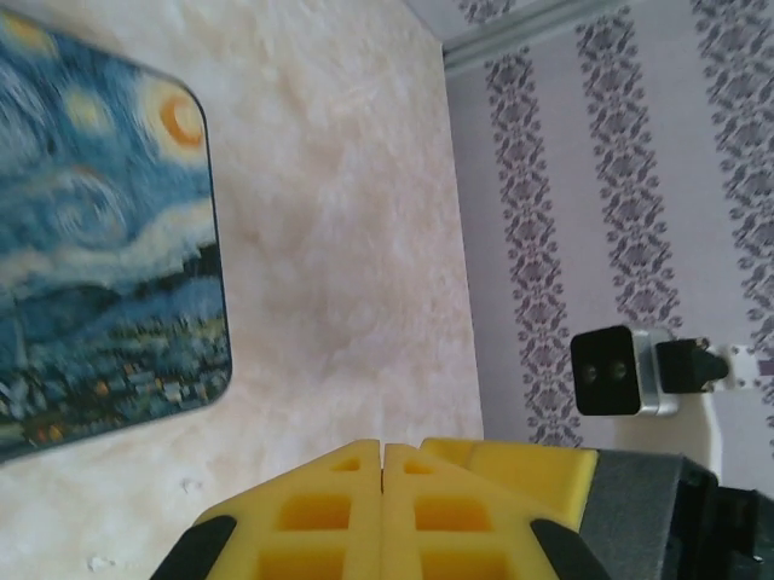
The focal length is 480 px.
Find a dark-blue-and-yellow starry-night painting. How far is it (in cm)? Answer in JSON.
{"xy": [114, 337], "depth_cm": 15.2}
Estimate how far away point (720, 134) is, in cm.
56.3
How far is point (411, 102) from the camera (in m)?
0.565
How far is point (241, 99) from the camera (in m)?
0.321
